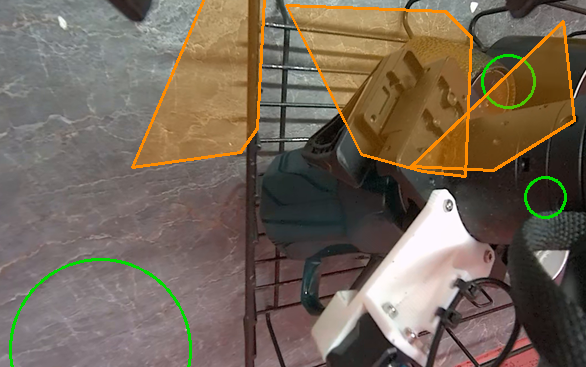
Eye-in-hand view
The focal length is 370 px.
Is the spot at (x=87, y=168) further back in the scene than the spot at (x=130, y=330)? No.
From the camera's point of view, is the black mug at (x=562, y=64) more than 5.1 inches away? Yes.
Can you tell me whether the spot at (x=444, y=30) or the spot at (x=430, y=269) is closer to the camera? spot at (x=430, y=269)
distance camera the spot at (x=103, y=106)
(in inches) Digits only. 10.6
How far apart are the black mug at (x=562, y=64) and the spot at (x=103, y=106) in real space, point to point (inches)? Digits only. 12.9
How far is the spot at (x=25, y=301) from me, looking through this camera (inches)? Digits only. 11.6
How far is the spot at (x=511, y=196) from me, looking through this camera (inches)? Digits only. 5.4
